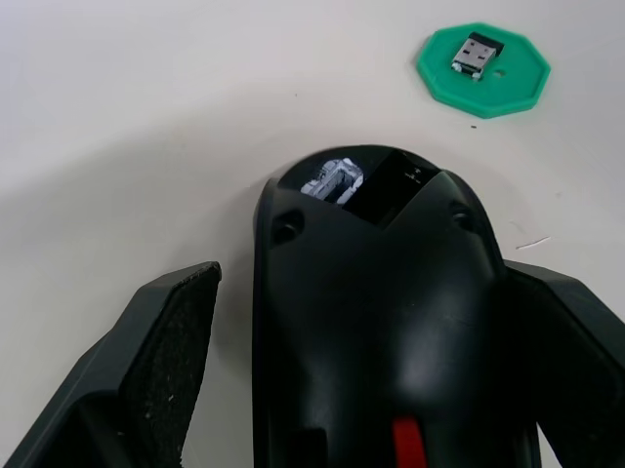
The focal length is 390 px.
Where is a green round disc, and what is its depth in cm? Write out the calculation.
Location: (513, 80)
Edge pixels: (424, 47), (541, 91)
Size in the image = √((541 − 424)² + (91 − 47)²) = 125 px
True size ≈ 4.9 cm
Depth = focal length × true size / size in the image = 390 × 4.9 / 125 = 15.3 cm
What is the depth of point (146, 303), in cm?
7.0
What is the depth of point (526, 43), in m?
0.16
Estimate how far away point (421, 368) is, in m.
0.08
